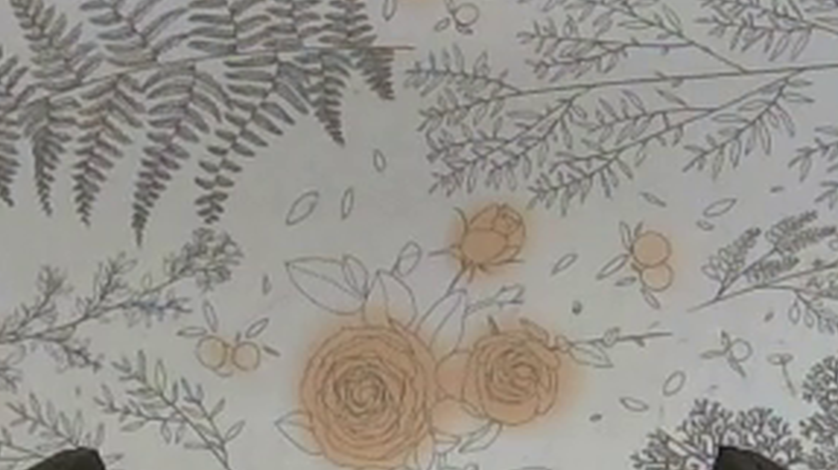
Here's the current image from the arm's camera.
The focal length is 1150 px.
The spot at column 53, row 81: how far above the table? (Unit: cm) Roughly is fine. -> Its height is 0 cm.
